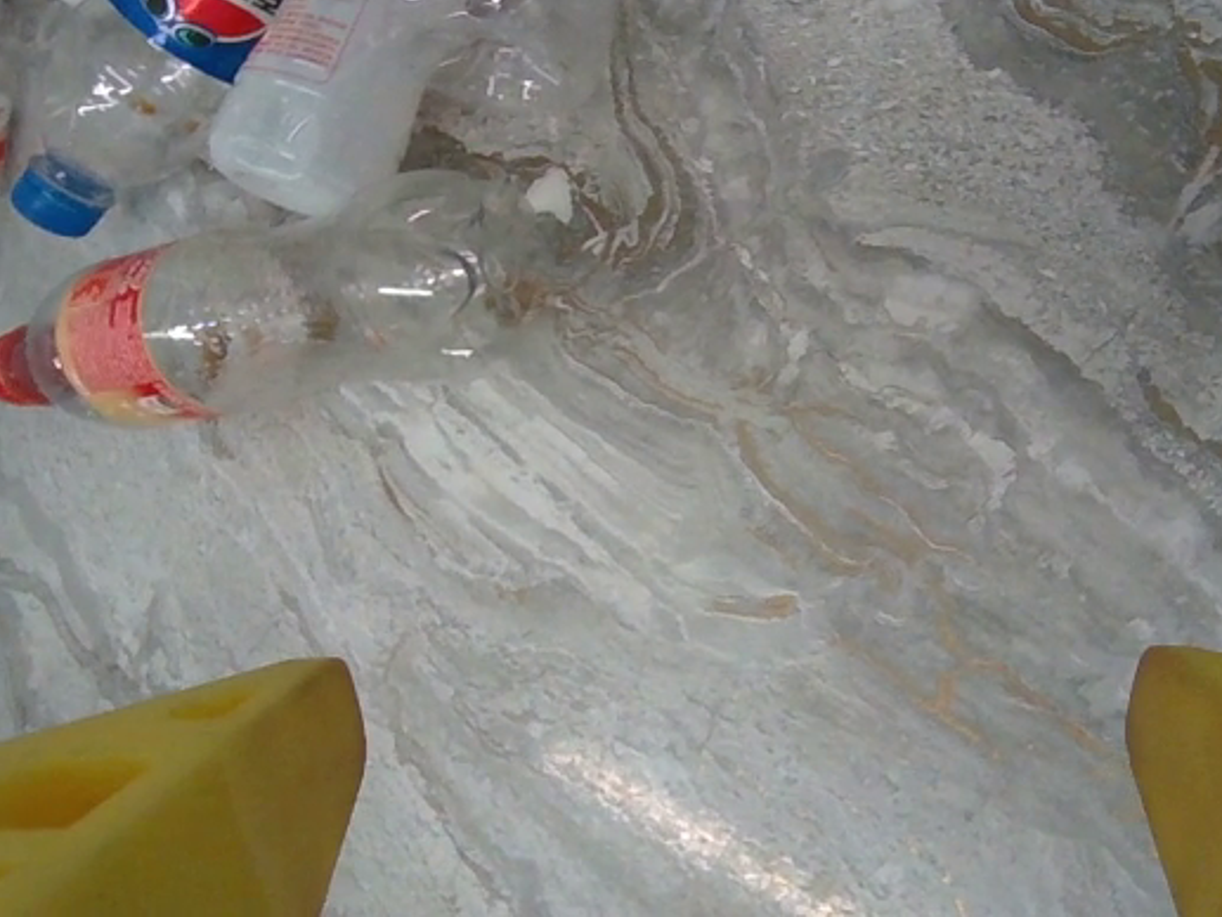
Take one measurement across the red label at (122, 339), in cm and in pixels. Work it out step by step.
Actual size ≈ 5.4 cm
Opposite edges: (100, 263), (147, 421)
Size in pixels = √((147 - 100)² + (421 - 263)²) = 165 px
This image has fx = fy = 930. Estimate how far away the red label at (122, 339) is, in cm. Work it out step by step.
Depth = focal length · actual size / size in pixels = 930 · 5.4 / 165 = 30.4 cm
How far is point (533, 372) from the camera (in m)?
0.29
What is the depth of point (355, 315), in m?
0.29
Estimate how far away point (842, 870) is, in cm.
22.2
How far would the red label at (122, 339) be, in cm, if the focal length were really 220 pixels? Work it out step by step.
Depth = focal length · actual size / size in pixels = 220 · 5.4 / 165 = 7.2 cm
